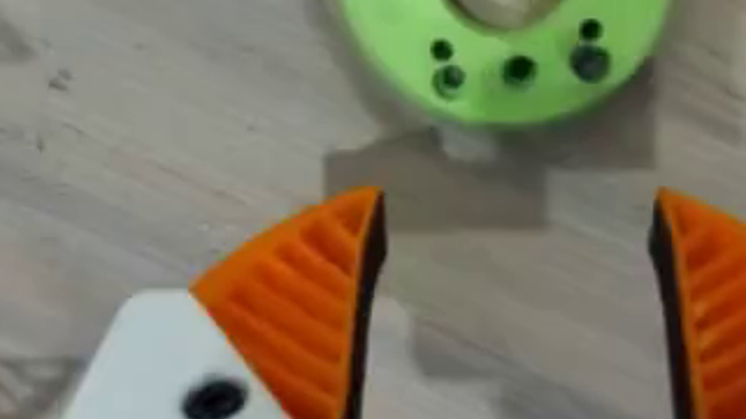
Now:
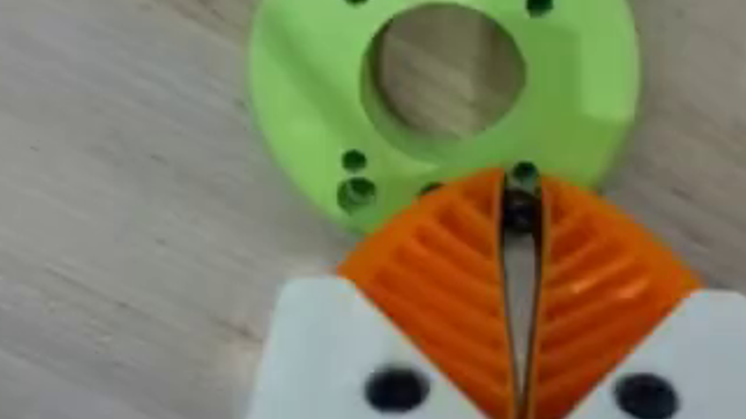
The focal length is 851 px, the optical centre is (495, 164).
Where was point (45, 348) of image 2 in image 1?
[149, 239]
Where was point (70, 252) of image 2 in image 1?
[172, 143]
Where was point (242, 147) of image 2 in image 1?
[321, 33]
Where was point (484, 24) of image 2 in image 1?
out of view
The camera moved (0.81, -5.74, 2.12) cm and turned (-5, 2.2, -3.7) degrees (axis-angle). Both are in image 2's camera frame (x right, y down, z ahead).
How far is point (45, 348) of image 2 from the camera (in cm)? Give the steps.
Same point in image 1: (149, 239)
Lens distortion: small
With the camera's turn undone = (149, 239) rotated by (5, -2.2, 3.7) degrees = (110, 141)
Parallax in y = 141 - 348 = -207 px
Pixels from centre = 141 - 164 = -23 px
Depth = (focal length * move down - pixels from centre * move ahead) / parallax = (851 * (-5.74) - (-23) * 2.12) / (-207) = (-4884.74 - (-48.76)) / (-207) = -4835.98 / (-207) = 23.4 cm
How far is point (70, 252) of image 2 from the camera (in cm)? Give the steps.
Same point in image 1: (172, 143)
Lens distortion: small
With the camera's turn undone = (172, 143) rotated by (5, -2.2, 3.7) degrees = (136, 45)
Parallax in y = 45 - 252 = -207 px
Pixels from centre = 45 - 164 = -119 px
Depth = (focal length * move down - pixels from centre * move ahead) / parallax = (851 * (-5.74) - (-119) * 2.12) / (-207) = (-4884.74 - (-252.28)) / (-207) = -4632.46 / (-207) = 22.4 cm
